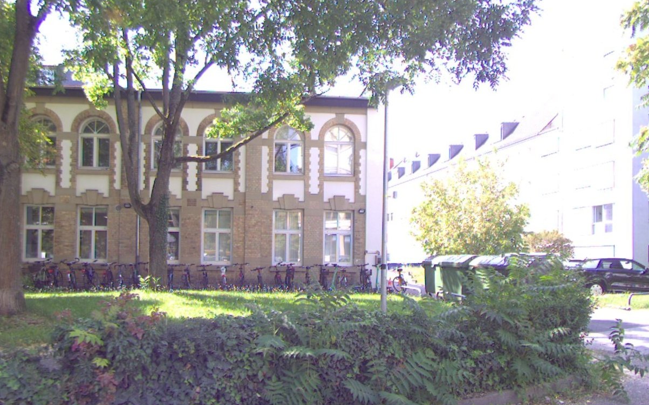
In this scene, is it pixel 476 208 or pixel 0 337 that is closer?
pixel 0 337

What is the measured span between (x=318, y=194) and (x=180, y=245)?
597cm

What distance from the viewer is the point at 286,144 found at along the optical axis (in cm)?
2236

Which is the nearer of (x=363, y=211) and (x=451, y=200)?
(x=363, y=211)

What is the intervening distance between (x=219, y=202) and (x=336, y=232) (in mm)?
5034

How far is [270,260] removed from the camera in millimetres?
21775

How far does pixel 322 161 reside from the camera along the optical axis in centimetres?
2274

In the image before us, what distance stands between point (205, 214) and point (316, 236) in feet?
15.5

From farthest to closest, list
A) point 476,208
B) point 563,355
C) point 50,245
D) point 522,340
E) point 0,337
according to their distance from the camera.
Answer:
point 476,208
point 50,245
point 0,337
point 563,355
point 522,340

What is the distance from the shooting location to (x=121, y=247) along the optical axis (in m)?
20.5

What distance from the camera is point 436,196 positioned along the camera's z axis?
38618 millimetres

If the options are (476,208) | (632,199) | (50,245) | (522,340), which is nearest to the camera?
(522,340)

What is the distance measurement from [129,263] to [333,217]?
862 centimetres

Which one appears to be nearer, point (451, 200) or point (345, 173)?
point (345, 173)

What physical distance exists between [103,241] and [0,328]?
14.0 meters

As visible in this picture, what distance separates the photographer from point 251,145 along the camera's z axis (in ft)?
71.4

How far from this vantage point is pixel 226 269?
2121 cm

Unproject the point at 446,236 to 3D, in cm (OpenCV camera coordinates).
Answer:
(801, 222, 3603)

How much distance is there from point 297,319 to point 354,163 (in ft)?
61.0

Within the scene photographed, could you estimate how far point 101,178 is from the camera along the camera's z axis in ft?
68.1

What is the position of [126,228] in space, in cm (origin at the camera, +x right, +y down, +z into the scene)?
(-790, 96, 2057)

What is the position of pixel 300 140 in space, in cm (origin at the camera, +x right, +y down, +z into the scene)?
(-106, -248, 2246)

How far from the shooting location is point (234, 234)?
21410 millimetres
